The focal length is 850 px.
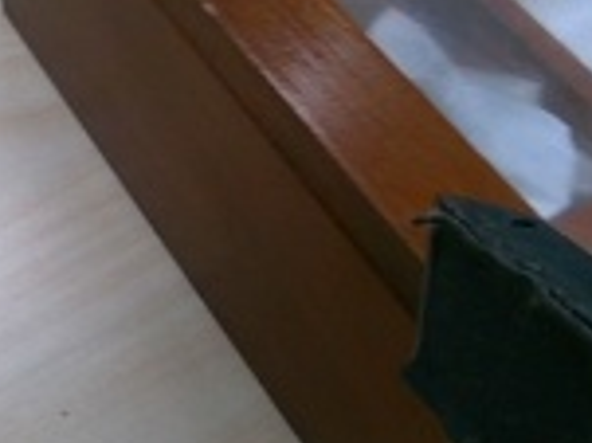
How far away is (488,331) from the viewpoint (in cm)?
8.9

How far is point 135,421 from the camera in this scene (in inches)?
6.28

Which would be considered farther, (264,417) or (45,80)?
(45,80)

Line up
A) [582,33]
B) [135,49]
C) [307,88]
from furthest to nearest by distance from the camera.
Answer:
1. [582,33]
2. [135,49]
3. [307,88]

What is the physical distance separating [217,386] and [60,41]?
8.5cm

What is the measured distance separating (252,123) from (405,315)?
4.0 cm

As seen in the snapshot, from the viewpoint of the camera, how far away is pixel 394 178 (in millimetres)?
134

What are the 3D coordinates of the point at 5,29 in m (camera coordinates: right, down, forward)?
(-0.072, -0.048, 0.204)

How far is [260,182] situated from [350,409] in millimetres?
42

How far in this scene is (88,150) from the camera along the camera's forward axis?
0.626 ft

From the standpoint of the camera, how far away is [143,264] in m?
0.18

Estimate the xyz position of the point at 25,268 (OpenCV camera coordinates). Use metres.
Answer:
(-0.056, 0.010, 0.169)

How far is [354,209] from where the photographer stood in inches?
5.24

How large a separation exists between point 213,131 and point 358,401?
0.05 metres

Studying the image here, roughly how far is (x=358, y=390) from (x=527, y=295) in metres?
0.07

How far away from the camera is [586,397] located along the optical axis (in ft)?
0.25

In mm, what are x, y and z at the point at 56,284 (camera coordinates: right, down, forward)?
(-49, 13, 170)

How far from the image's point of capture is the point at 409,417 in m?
0.14

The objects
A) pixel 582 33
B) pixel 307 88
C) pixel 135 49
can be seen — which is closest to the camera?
pixel 307 88

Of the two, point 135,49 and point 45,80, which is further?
point 45,80

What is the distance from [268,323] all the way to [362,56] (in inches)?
2.03

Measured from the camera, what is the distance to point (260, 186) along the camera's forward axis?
0.488 ft
